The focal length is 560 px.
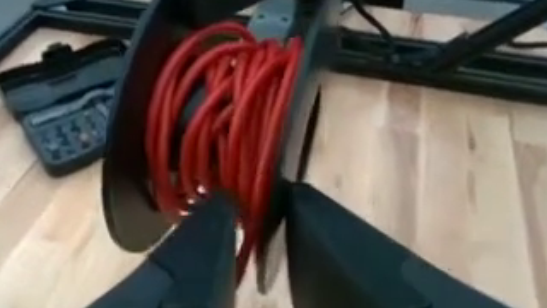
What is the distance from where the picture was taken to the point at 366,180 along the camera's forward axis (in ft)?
1.79

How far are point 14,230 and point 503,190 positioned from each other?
44.7cm

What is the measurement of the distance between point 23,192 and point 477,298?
19.86 inches

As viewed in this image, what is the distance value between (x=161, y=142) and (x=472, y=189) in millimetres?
482

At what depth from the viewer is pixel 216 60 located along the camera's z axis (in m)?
0.12

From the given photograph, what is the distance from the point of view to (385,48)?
68.4 centimetres

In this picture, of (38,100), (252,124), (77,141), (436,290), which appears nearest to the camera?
(436,290)

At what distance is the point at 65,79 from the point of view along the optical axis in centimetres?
62.6

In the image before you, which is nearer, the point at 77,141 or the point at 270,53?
the point at 270,53

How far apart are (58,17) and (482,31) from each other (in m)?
0.53

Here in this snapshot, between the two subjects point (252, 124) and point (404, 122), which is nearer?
point (252, 124)

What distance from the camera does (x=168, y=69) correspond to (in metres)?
0.12

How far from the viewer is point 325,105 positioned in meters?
0.63

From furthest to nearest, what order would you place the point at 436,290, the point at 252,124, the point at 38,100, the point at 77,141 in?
1. the point at 38,100
2. the point at 77,141
3. the point at 252,124
4. the point at 436,290

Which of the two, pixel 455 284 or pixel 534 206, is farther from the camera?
pixel 534 206

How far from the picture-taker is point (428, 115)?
2.066 ft

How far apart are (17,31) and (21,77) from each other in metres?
0.11

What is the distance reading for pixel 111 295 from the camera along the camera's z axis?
63 mm

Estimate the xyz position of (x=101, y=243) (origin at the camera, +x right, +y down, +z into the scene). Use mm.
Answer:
(-147, 76, 463)

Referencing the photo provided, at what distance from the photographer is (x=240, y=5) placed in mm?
135

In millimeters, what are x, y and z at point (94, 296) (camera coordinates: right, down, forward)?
(-140, 111, 426)

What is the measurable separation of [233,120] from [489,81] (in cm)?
60.9

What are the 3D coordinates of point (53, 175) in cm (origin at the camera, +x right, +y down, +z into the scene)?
(-21.2, 2.1, 51.5)
